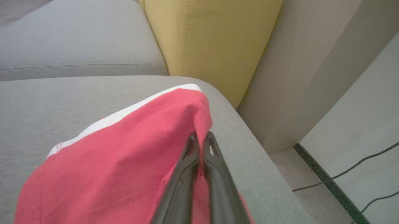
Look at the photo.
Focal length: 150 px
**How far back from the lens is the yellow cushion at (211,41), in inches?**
around 17.2 in

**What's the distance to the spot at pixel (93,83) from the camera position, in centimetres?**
around 30.8 cm

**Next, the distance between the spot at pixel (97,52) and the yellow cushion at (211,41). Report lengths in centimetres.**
around 34.9 cm

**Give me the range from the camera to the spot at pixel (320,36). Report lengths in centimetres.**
around 38.1 cm

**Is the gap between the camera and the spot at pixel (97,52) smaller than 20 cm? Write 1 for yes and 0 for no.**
0

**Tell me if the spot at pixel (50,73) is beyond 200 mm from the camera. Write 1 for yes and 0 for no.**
1

